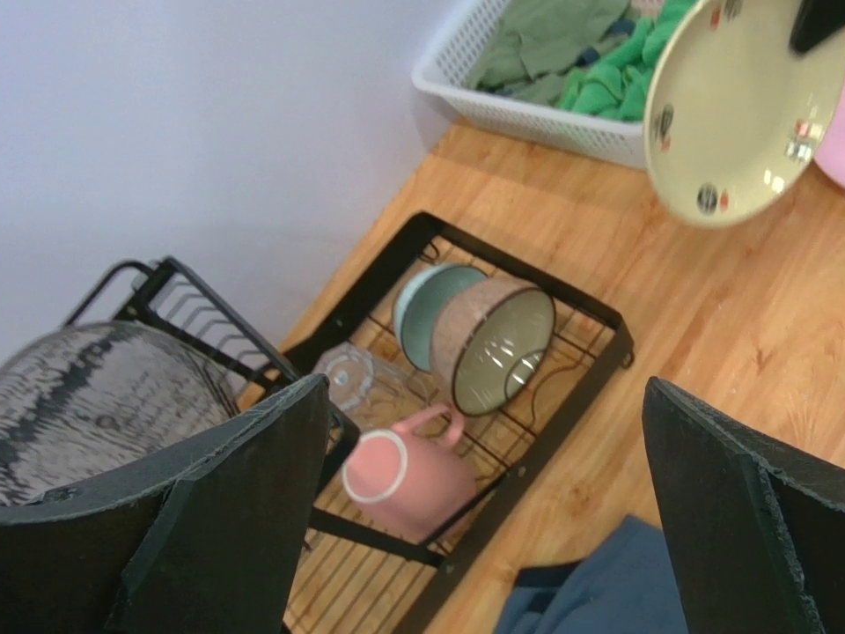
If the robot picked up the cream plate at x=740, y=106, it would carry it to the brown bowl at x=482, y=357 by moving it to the left in the frame.
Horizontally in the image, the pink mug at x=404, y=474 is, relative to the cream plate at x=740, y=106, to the left.
